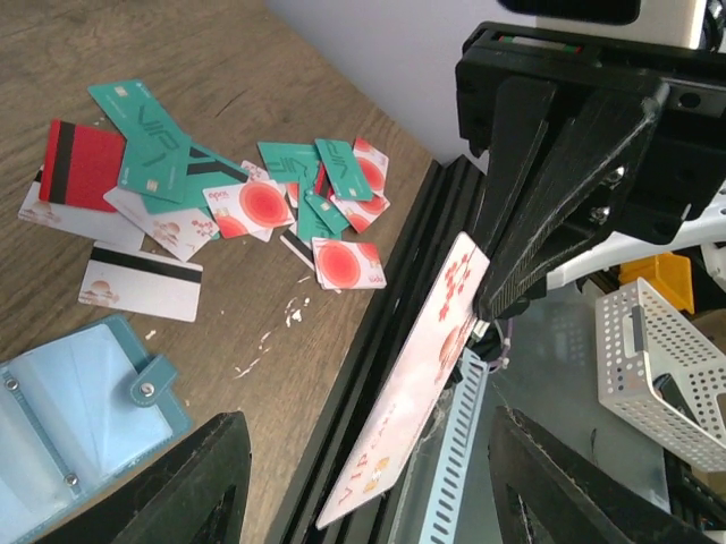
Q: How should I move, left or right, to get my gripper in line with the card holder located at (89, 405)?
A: left
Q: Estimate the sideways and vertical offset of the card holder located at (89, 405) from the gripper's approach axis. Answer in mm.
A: 185 mm to the left; 128 mm down
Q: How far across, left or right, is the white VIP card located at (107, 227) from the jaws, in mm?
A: 215 mm to the left
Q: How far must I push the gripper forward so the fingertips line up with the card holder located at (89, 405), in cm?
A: 15.6 cm
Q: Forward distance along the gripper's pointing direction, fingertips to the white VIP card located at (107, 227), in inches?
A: 10.8 in
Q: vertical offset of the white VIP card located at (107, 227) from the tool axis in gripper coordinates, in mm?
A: 45 mm down
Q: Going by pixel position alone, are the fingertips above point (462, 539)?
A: yes
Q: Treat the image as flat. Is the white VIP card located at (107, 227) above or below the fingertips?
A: above
